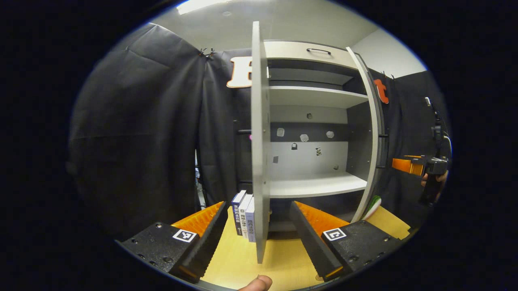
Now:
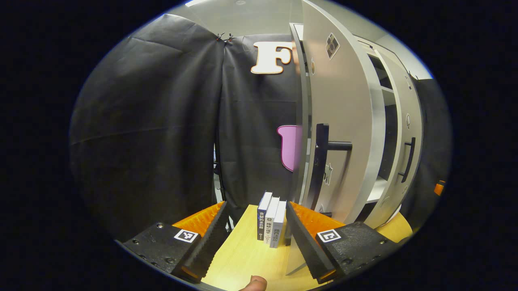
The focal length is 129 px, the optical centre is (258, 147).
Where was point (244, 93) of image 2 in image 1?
[220, 105]
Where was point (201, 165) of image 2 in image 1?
[185, 169]
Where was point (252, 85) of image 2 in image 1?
[228, 98]
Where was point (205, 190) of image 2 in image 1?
[189, 191]
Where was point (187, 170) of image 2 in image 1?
[172, 171]
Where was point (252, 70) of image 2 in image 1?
[228, 84]
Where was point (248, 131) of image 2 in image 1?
[224, 138]
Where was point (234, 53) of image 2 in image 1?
[214, 68]
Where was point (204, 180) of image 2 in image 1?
[188, 182]
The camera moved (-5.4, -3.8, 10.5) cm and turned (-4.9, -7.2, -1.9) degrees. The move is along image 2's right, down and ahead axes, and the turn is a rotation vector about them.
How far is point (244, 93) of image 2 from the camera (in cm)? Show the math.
In image 1: (220, 105)
Lens distortion: too large to triangulate
Depth by eye ≈ 66.5 cm
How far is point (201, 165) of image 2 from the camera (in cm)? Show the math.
In image 1: (185, 169)
Lens distortion: too large to triangulate
Depth by eye ≈ 55.4 cm
